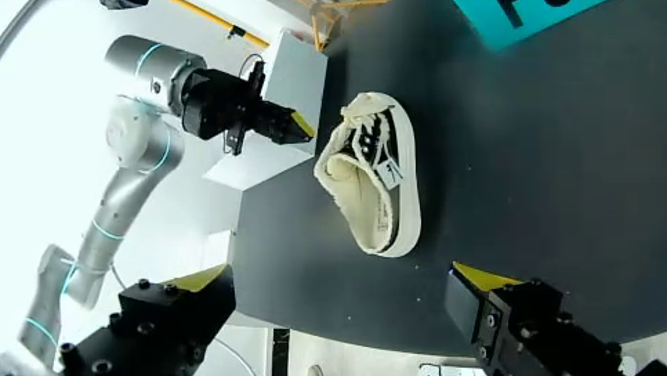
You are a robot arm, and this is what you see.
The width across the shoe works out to 13.1 centimeters.
